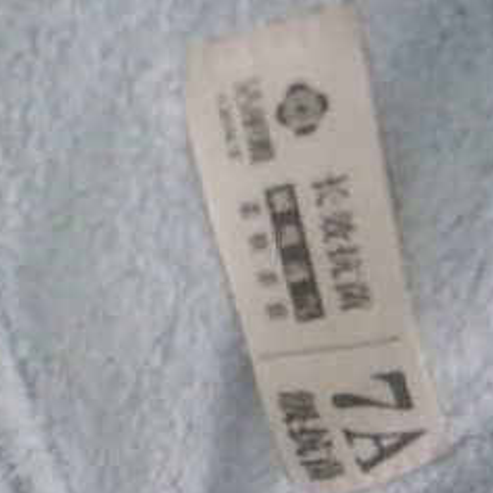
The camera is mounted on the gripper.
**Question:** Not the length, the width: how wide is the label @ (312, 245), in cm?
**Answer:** I'd say 2.1 centimeters.

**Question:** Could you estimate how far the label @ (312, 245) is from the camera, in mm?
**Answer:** Close to 120 millimeters.

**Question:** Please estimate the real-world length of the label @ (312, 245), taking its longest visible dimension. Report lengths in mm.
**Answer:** Roughly 58 millimeters.

